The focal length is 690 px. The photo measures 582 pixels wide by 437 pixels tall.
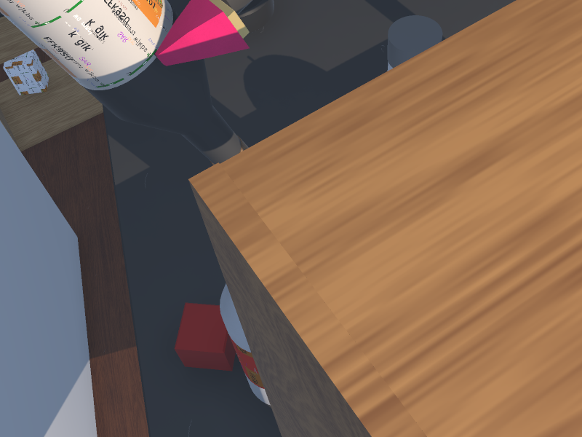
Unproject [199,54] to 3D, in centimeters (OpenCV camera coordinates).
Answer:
(-5.4, -9.7, 41.1)

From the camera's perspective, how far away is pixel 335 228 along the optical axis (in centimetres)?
25.8

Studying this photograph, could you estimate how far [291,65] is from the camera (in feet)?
2.640

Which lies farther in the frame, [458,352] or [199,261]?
[199,261]

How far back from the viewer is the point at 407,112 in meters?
0.285

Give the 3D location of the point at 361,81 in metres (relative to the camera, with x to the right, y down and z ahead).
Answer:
(0.079, -0.154, 0.781)

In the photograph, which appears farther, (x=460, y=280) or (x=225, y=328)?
(x=225, y=328)

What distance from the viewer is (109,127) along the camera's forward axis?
30.61 inches

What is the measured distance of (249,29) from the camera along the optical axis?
32.67 inches

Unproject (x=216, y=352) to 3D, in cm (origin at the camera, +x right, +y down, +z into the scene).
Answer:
(-6.2, 11.1, 57.3)

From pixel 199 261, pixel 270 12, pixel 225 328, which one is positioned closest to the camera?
pixel 225 328

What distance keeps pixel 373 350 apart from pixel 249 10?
65.3cm

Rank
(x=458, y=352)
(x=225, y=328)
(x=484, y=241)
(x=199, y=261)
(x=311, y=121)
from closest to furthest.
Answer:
(x=458, y=352) < (x=484, y=241) < (x=311, y=121) < (x=225, y=328) < (x=199, y=261)

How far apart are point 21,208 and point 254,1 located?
0.820 meters

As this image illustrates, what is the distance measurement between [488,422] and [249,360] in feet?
1.017

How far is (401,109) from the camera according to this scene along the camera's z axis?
28.6cm

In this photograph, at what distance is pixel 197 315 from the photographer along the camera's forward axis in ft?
1.941

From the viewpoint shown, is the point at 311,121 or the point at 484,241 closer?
the point at 484,241

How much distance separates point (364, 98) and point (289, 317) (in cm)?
10.4

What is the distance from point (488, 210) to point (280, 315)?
0.086 metres

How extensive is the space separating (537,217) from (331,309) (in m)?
0.083

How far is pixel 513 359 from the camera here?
224 mm

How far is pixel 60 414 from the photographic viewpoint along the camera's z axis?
1324mm
